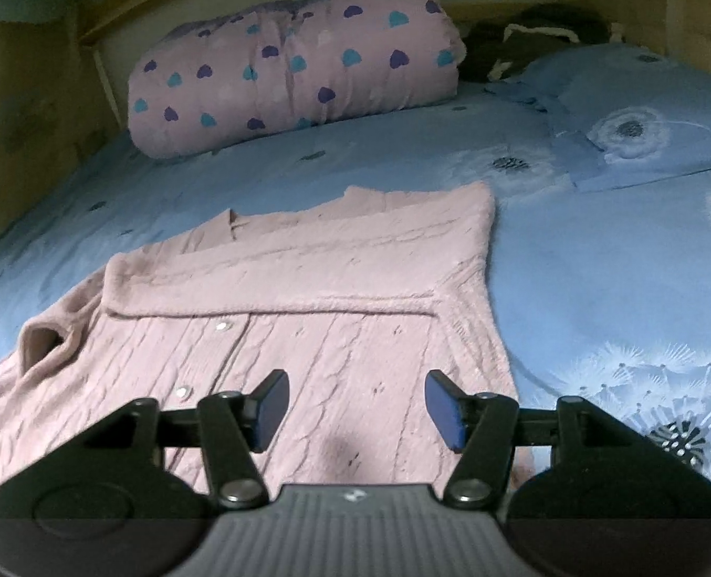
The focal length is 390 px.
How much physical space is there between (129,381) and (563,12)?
1.351 meters

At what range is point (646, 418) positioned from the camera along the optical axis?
148 mm

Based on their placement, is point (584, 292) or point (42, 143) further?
point (42, 143)

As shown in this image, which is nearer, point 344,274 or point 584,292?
point 584,292

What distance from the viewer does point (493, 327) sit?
8.91 inches

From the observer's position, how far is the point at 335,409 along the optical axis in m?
0.209

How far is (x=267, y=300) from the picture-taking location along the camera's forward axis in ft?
0.983

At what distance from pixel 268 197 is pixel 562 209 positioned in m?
0.408

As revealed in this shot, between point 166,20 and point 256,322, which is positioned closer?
point 256,322

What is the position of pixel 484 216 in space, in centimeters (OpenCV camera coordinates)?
(11.1, -6.2, 32.2)

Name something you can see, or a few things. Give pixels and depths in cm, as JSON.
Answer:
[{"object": "blue pillow", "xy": [656, 113], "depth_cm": 35.3}, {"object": "pink knitted cardigan", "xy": [298, 297], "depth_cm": 29.5}, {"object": "blue bedsheet", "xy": [614, 297], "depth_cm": 22.5}]

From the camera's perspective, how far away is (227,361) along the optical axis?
0.262 m

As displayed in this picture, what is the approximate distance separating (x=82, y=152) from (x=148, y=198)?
0.882 m

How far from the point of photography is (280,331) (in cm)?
27.6

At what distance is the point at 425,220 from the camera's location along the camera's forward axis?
0.352 m

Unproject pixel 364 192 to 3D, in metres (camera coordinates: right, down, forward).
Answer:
(0.010, -0.108, 0.433)

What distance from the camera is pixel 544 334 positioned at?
21.8 cm

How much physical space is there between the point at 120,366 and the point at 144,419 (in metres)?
0.256
